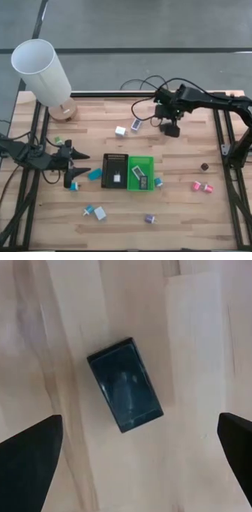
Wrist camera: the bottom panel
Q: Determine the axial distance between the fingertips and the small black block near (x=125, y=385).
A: Close to 6 centimetres.
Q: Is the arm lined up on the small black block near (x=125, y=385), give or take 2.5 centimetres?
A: Yep.
